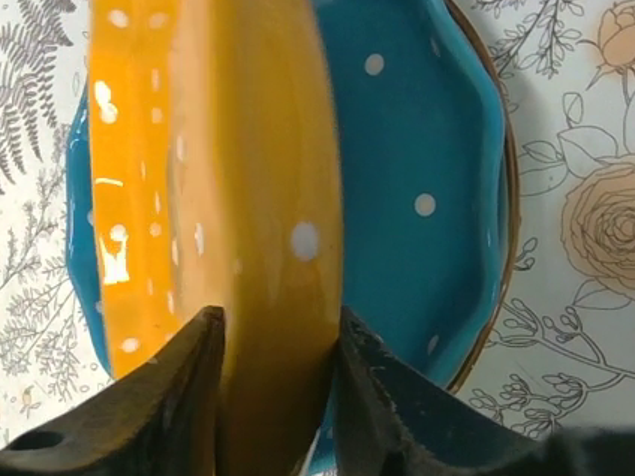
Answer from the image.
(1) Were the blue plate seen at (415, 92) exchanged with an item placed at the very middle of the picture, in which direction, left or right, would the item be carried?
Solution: right
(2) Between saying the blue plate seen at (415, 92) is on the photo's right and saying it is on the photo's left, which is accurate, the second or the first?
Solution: the first
